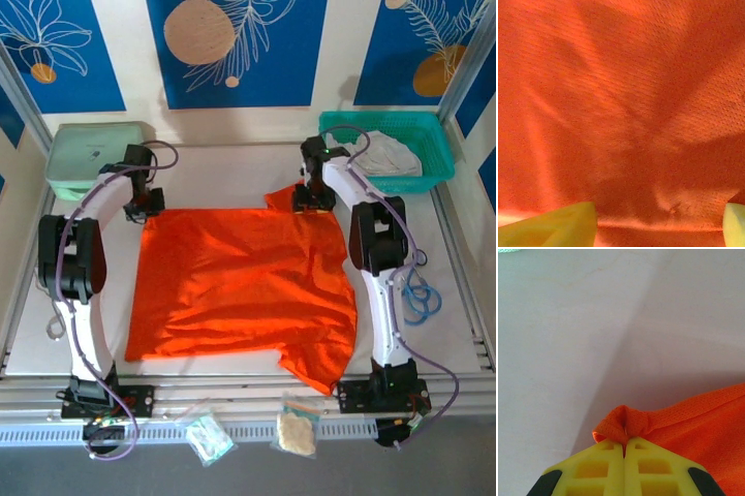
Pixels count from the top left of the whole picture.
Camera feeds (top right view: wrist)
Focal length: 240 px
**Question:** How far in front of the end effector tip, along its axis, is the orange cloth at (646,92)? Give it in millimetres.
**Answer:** 14 mm

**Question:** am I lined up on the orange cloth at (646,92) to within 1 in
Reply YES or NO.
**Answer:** NO

